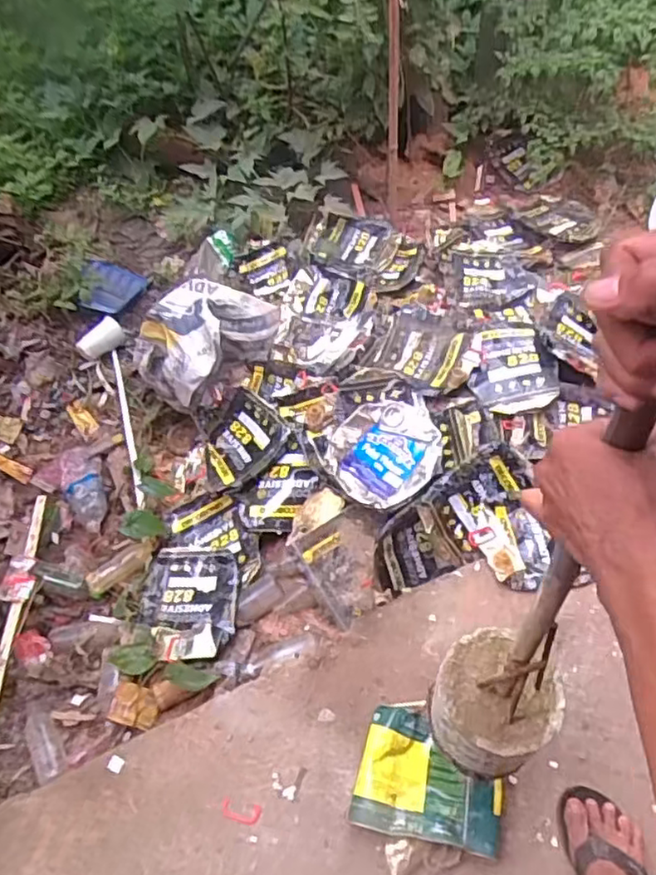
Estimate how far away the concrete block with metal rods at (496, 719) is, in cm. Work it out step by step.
Opposite edges: (494, 628), (494, 779)
True size: about 21.5 cm
Size in the image = 779 - 628 = 151 px
Focal length: about 660 px
Distance = focal length * true size / size in the image = 660 * 21.5 / 151 = 94.0 cm
